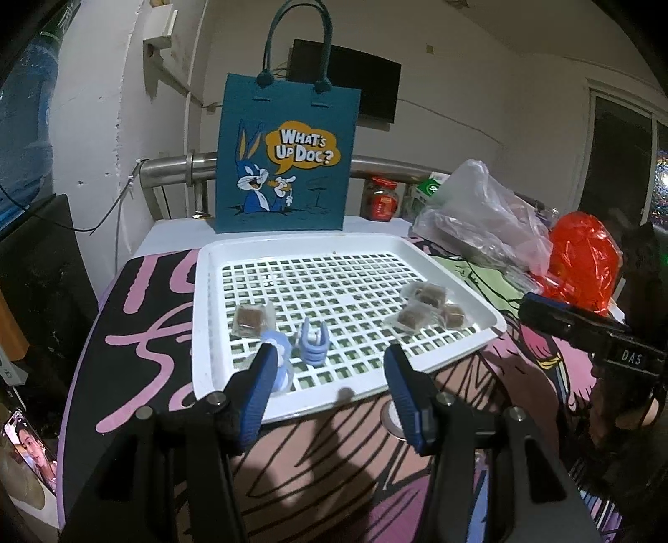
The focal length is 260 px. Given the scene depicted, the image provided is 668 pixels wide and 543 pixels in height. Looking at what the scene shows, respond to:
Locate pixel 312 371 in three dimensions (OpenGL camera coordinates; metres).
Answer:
(-0.015, -0.071, -0.198)

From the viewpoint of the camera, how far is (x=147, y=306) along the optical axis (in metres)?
0.24

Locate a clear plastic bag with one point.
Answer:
[484, 217]

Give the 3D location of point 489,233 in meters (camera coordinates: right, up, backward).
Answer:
(0.329, 0.101, -0.451)

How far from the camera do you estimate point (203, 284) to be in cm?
23.4

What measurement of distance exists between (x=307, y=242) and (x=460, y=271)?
277mm

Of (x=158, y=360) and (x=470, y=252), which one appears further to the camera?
(x=470, y=252)

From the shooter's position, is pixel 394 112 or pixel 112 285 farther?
pixel 394 112

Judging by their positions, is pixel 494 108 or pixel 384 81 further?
pixel 494 108

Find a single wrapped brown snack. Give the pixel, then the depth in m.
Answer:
[249, 318], 0.215 m

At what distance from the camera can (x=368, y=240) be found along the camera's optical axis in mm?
404

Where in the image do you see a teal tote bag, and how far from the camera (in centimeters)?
(288, 155), 42.9 centimeters

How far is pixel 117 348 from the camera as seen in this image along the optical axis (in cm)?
17.9

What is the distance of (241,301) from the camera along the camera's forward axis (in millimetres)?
259

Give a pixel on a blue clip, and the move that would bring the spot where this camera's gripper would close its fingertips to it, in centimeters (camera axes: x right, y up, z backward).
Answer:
(313, 343), offset (-1.4, -1.6, -7.9)

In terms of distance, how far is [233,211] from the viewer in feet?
1.42

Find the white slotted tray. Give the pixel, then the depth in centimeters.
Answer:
(209,334), 18.4 centimeters

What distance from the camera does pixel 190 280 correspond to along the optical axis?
0.29 metres

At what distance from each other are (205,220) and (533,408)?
2.004 feet

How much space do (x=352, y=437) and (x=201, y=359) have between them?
0.12 metres

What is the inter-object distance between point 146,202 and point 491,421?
634 mm

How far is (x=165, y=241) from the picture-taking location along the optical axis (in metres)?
0.38
